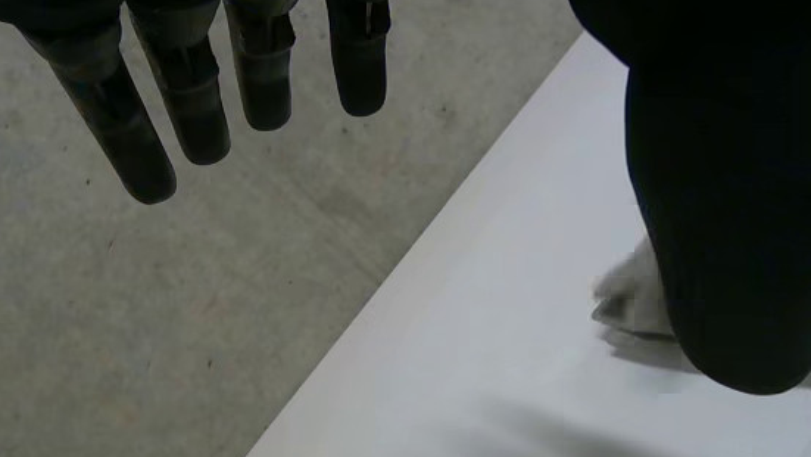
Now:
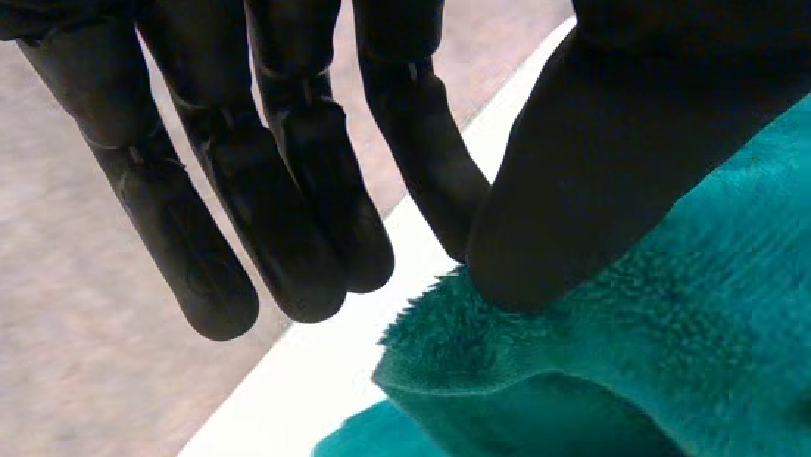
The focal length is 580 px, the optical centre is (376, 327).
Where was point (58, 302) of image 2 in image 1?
[195, 244]
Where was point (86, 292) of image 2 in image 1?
[218, 234]
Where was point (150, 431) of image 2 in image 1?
[279, 359]
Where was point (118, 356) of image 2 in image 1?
[248, 290]
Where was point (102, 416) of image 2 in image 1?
[238, 345]
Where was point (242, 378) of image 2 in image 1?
[357, 309]
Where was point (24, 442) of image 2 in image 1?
[175, 369]
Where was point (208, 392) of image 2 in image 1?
[328, 323]
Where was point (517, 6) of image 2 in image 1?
out of view
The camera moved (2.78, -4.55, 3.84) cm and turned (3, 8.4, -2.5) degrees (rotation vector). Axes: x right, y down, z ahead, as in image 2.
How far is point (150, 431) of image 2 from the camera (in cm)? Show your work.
Same point in image 1: (279, 359)
Lens distortion: small
With the camera's turn undone = (279, 359) rotated by (-3, -8.4, 2.5) degrees = (186, 385)
Shift in y = 385 - 431 = -46 px
Pixels from centre = 385 - 327 = 58 px
Depth = (focal length * move down - pixels from centre * move ahead) / shift = (580 * (-4.55) - 58 * 3.84) / (-46) = (-2639 - 222.72) / (-46) = -2861.72 / (-46) = 62.2 cm
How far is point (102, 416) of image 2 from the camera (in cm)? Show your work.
Same point in image 1: (238, 345)
Lens distortion: small
With the camera's turn undone = (238, 345) rotated by (-3, -8.4, 2.5) degrees = (142, 369)
Shift in y = 369 - 416 = -47 px
Pixels from centre = 369 - 327 = 42 px
Depth = (focal length * move down - pixels from centre * move ahead) / shift = (580 * (-4.55) - 42 * 3.84) / (-47) = (-2639 - 161.28) / (-47) = -2800.28 / (-47) = 59.6 cm
